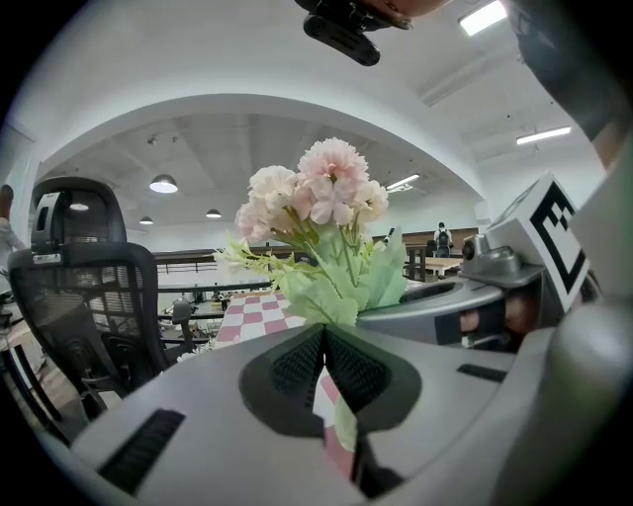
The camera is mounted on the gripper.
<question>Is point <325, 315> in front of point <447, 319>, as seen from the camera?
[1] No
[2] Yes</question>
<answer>1</answer>
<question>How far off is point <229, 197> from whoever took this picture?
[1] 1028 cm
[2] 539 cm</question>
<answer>2</answer>
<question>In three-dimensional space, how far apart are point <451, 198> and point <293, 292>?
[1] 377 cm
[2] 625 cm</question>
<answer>2</answer>
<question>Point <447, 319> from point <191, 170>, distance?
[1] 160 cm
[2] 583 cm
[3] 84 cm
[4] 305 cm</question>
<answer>2</answer>
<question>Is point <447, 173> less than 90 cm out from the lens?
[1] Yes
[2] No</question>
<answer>2</answer>
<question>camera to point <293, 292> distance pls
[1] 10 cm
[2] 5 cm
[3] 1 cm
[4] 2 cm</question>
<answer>1</answer>
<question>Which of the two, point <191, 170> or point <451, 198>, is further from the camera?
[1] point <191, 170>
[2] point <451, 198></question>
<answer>2</answer>
